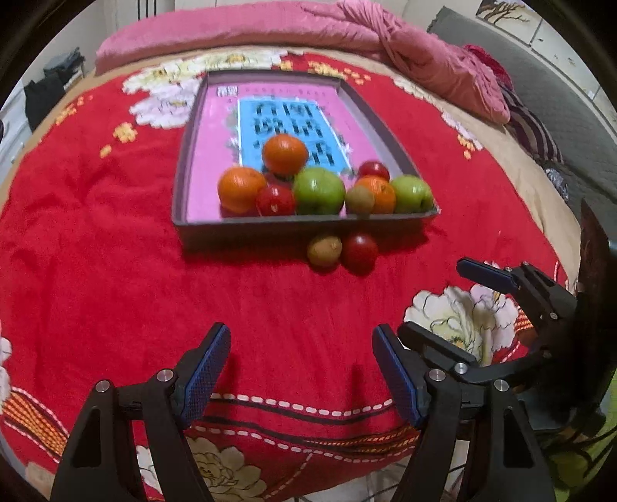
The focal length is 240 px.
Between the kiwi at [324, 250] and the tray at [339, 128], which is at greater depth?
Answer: The tray
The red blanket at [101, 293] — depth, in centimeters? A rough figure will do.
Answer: 13 centimeters
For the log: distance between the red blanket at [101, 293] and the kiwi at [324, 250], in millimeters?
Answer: 178 millimeters
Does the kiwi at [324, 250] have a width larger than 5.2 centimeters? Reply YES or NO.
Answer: NO
